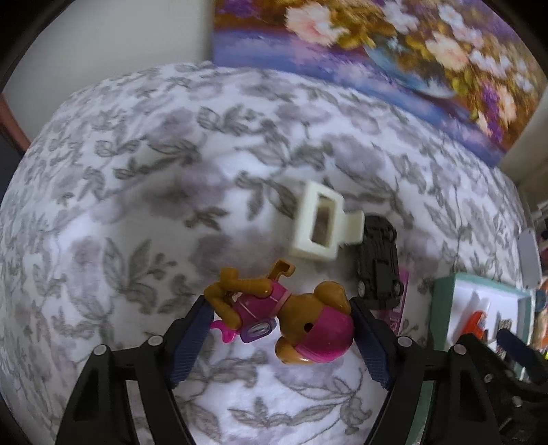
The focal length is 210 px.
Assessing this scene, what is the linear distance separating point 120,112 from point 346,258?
35.8cm

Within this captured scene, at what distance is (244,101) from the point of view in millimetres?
214

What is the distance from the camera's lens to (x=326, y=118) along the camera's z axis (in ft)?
0.697

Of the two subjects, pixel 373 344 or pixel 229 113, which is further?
pixel 229 113

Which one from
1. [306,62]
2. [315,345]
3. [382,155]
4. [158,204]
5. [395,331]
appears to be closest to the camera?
[315,345]

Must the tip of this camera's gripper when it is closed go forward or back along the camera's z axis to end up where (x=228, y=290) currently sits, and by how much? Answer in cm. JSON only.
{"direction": "back", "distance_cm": 2.8}

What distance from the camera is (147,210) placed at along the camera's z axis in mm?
160

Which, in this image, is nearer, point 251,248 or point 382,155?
point 251,248

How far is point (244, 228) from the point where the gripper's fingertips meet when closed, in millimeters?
60

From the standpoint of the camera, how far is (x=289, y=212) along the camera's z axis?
0.169m

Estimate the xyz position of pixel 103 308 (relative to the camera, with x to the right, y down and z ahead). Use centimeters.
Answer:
(-15.0, 5.8, 12.8)

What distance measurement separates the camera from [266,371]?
13.0cm

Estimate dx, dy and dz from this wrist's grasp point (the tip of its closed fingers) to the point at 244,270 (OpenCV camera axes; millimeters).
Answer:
(-24, -13, 22)

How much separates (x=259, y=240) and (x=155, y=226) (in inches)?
3.54

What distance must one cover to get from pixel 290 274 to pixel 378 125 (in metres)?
0.232

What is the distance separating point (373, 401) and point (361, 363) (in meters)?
0.042

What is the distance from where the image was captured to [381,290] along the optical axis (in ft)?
0.421

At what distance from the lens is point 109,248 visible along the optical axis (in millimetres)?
145

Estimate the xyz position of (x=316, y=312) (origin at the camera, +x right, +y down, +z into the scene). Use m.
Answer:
(0.018, 0.033, 0.093)

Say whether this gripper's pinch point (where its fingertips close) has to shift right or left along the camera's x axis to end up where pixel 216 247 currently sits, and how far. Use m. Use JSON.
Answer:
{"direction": "left", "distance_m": 0.046}

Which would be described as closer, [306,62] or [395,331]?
[395,331]

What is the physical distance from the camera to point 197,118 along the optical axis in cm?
19.9

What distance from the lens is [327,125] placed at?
0.207 meters

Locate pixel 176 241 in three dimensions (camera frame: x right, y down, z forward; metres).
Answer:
(-0.081, 0.001, 0.154)

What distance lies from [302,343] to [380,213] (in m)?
0.136

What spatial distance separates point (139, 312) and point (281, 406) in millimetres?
131

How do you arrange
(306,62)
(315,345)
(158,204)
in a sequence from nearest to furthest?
(315,345) < (158,204) < (306,62)
